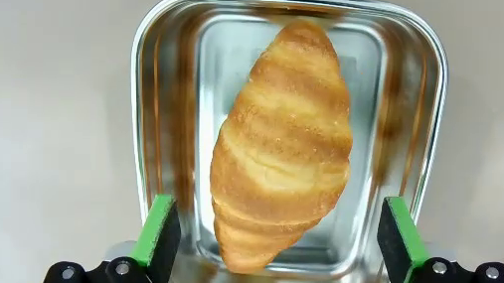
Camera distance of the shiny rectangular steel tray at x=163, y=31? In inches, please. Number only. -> 5.8
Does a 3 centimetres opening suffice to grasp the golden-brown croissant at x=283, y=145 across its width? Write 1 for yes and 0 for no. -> 0
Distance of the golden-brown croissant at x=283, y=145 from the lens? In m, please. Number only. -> 0.155
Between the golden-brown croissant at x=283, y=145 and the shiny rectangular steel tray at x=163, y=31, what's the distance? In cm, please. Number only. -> 7.2
